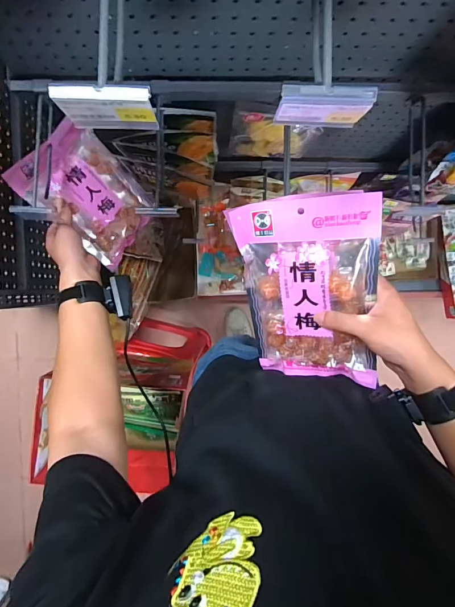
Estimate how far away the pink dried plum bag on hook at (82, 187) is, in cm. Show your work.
Edge pixels: (25, 156), (132, 243)
Physical size ~ 24.9 cm
Size in pixels = sqrt((132 - 25)**2 + (243 - 156)**2) = 138 px
Focal length ~ 350 px
Distance from the camera = focal length * physical size / size in pixels = 350 * 24.9 / 138 = 63.2 cm
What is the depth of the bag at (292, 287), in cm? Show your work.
Edge pixels: (303, 194), (303, 376)
Physical size ~ 23.2 cm
Size in pixels = 376 - 194 = 182 px
Distance from the camera = focal length * physical size / size in pixels = 350 * 23.2 / 182 = 44.6 cm
